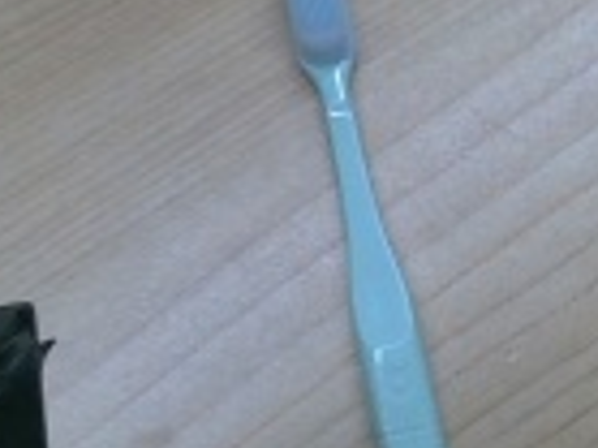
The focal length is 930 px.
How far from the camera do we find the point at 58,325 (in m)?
0.189

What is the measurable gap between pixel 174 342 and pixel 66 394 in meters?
0.024

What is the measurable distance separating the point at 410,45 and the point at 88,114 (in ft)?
0.226

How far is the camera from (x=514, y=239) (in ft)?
0.612

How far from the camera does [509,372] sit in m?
0.181

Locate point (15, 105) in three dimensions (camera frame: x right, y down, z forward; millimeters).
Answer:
(-60, -25, 200)

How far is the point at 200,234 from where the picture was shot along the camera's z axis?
0.191 metres

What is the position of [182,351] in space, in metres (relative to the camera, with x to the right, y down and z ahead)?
(-0.023, 0.026, 0.186)

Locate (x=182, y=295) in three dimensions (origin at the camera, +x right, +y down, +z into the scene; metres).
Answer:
(-0.024, 0.015, 0.189)

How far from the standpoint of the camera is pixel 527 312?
183 millimetres

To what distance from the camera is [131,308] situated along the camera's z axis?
0.620 ft

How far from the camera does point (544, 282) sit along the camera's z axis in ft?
0.605

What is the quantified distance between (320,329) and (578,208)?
5.7 centimetres

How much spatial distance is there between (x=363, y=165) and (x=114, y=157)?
0.171ft

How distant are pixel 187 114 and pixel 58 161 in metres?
0.029

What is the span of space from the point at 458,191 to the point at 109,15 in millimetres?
83

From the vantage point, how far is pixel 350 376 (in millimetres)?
183

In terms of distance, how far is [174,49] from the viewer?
0.200 meters
